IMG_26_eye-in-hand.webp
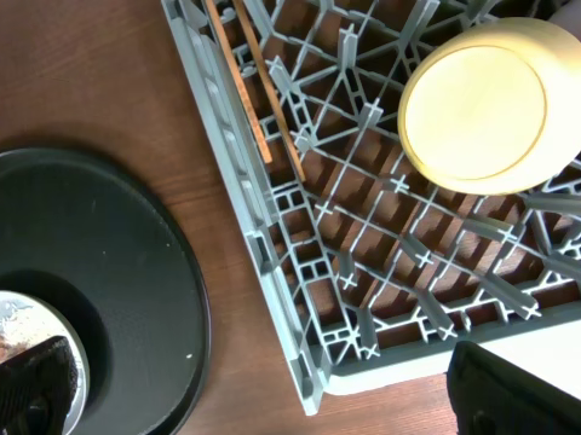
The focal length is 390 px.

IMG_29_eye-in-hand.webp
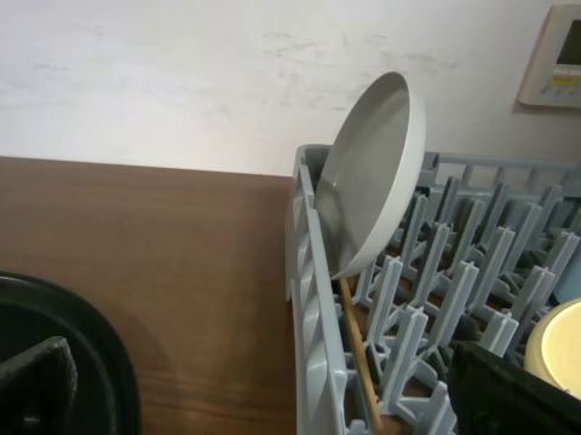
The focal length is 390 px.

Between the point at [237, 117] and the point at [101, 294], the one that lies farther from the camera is the point at [237, 117].
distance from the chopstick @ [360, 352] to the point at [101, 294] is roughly twenty-four centimetres
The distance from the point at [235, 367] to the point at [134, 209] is twenty-eight centimetres.
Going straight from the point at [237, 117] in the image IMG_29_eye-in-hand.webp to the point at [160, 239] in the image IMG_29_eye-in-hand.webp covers twenty-four centimetres.
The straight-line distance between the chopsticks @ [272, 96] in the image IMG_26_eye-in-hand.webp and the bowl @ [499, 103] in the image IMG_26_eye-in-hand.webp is seventeen centimetres.
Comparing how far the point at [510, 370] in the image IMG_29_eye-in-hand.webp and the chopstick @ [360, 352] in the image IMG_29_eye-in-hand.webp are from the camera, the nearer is the point at [510, 370] in the image IMG_29_eye-in-hand.webp.
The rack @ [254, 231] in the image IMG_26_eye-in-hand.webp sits twenty-seven centimetres from the camera.
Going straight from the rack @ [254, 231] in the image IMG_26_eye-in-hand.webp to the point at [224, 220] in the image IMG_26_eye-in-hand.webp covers twelve centimetres.
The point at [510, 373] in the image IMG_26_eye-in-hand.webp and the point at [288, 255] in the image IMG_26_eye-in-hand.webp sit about twenty-nine centimetres from each other.
